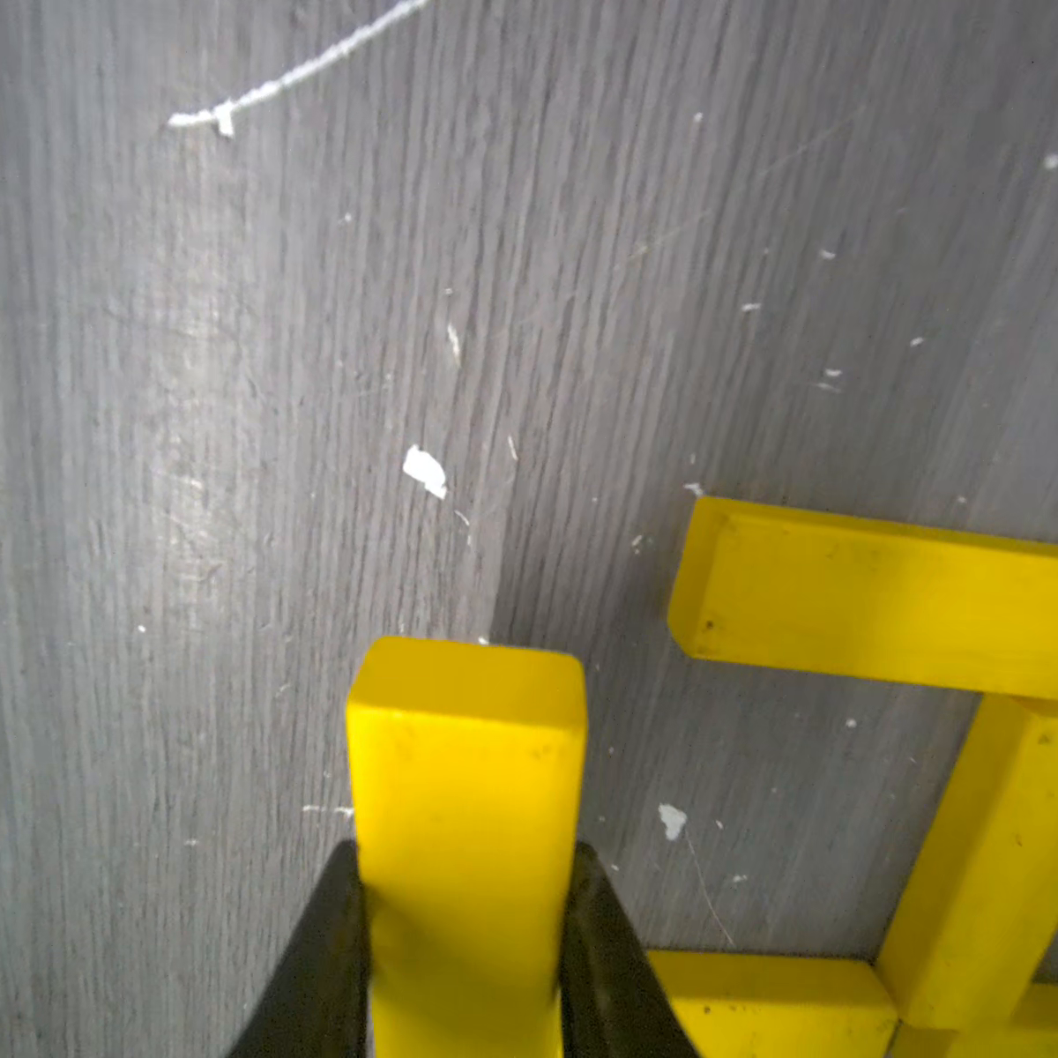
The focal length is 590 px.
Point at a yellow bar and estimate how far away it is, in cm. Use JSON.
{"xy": [465, 721], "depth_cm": 6.7}
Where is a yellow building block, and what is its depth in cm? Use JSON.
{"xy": [800, 589], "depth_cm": 11.5}
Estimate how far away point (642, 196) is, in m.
0.108
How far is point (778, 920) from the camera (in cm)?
15.9
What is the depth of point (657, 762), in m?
0.143
